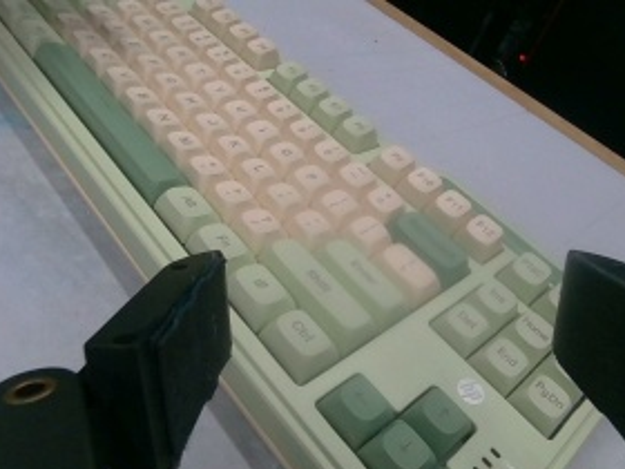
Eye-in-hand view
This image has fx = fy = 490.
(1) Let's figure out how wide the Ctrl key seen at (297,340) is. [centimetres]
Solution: ~1.7 cm
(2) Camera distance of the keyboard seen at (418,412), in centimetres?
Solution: ~15.2 cm
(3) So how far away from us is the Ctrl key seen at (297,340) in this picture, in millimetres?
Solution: ~157 mm
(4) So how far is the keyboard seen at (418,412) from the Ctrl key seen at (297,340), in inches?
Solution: ~1.7 in
